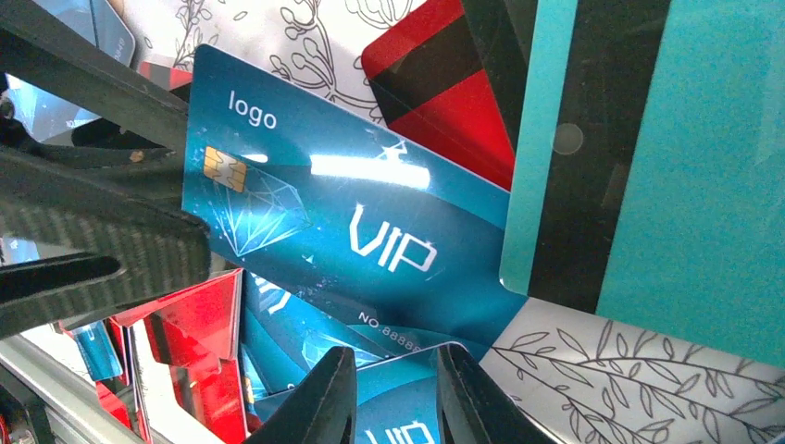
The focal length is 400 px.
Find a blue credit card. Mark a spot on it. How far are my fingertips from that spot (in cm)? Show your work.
Where the fingertips would meet: pixel (402, 366), depth ≈ 9.5 cm
Blue credit card: pixel (339, 210), depth ≈ 9.1 cm
Ahead = object depth − fingertip depth = 9.1 − 9.5 = -0.4 cm
Right of the fingertips ≈ -1.5 cm
Down from the fingertips ≈ -3.7 cm
Distance = √(ahead² + right² + down²) = √((-0.4)² + (-1.5)² + (-3.7)²) = 4.0 cm
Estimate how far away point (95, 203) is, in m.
0.069
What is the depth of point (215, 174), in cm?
9.6
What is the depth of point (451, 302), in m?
0.090
